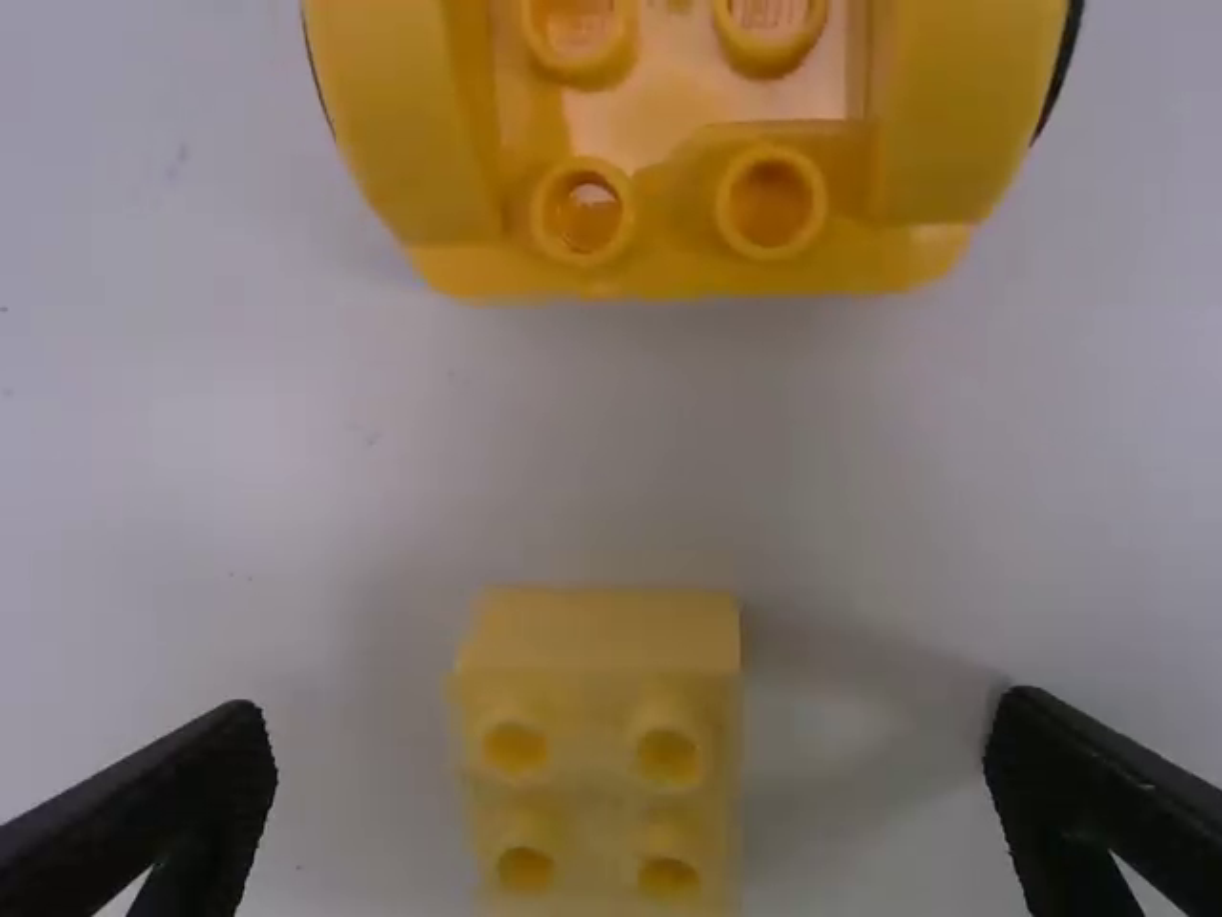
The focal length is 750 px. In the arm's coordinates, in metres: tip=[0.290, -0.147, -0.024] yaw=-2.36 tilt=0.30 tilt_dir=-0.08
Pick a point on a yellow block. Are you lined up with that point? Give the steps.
Yellow block: at (596, 660)
Where the gripper would land: (631, 736)
Gap right in the picture ≈ -0.001 m
Gap up in the picture ≈ 0.016 m
Picture right, in the arm's axes = (cos(yaw), sin(yaw)) = (cos(-2.36), sin(-2.36)) = (-0.710, -0.704)
Picture up, in the arm's axes = (-sin(yaw), cos(yaw)) = (0.704, -0.710)
Move = gap right * picture right + gap up * picture up = -0.001 * (-0.710, -0.704) + 0.016 * (0.704, -0.710) = (0.012, -0.011) m
New position = tip + move = (0.290, -0.147) + (0.012, -0.011) = (0.302, -0.158) m
Distance to move = sqrt(0.012^2 + (-0.011)^2) = 0.016 m
Lined up (within 0.02 m)? 0.016 < 0.02, so yes
